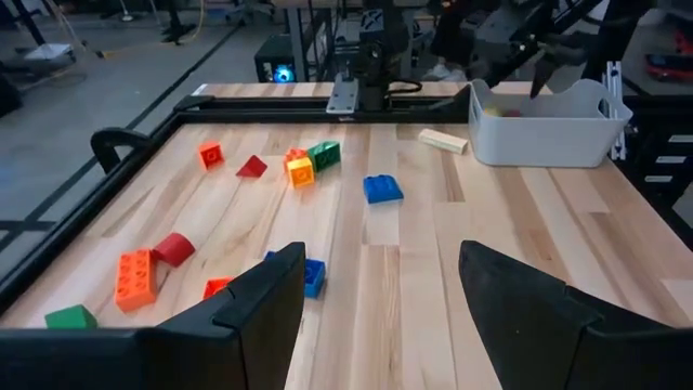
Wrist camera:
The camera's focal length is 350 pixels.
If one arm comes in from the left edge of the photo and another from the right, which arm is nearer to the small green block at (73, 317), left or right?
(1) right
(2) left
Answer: (2) left
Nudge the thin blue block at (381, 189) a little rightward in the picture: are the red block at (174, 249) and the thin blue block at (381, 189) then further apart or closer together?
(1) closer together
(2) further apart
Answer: (2) further apart
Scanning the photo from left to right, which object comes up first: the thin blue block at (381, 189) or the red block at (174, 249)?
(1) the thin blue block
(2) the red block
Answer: (2) the red block
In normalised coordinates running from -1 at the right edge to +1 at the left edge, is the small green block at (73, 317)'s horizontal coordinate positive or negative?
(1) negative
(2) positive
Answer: (2) positive
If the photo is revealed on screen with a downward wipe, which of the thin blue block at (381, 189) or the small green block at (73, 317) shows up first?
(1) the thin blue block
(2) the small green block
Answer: (1) the thin blue block
